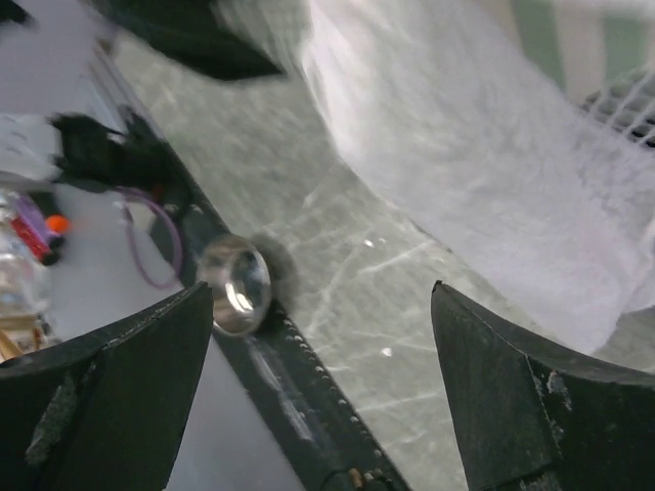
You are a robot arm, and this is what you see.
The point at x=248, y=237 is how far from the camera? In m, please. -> Approx. 0.497 m.
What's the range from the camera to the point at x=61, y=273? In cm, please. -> Approx. 79.7 cm.
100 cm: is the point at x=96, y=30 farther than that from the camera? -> Nope.
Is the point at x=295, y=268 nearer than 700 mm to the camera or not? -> Yep.
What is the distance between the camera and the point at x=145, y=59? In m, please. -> Approx. 0.629 m.
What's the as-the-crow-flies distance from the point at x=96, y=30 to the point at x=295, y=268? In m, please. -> Approx. 0.596 m.
